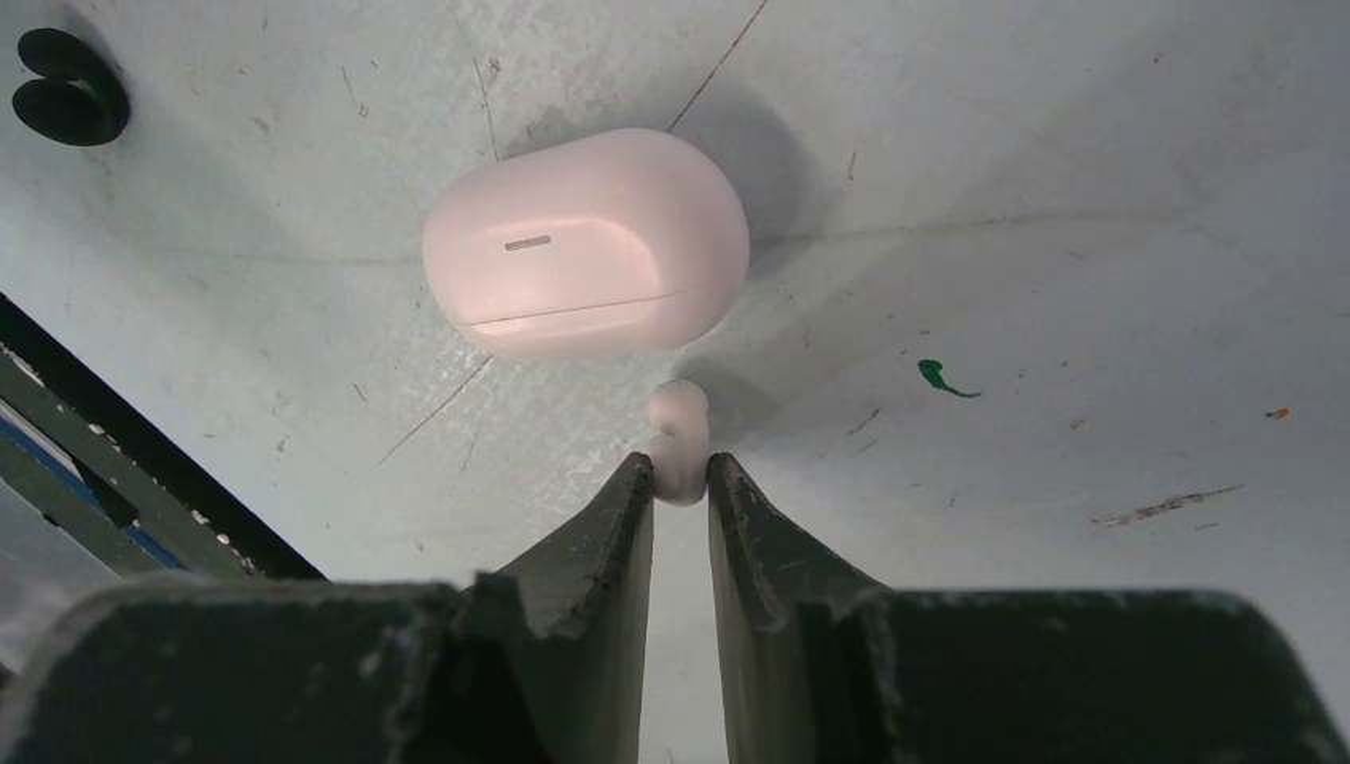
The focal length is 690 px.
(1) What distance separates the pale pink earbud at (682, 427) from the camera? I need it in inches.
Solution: Roughly 5.7 in.
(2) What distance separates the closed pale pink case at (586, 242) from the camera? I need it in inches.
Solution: Roughly 4.5 in.
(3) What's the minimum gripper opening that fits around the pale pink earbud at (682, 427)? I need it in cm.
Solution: I'd put it at 1.3 cm.
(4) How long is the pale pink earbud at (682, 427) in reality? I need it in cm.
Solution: Approximately 2.7 cm.
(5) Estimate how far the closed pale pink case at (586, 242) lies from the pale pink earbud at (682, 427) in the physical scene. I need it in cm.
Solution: The distance is about 4.9 cm.
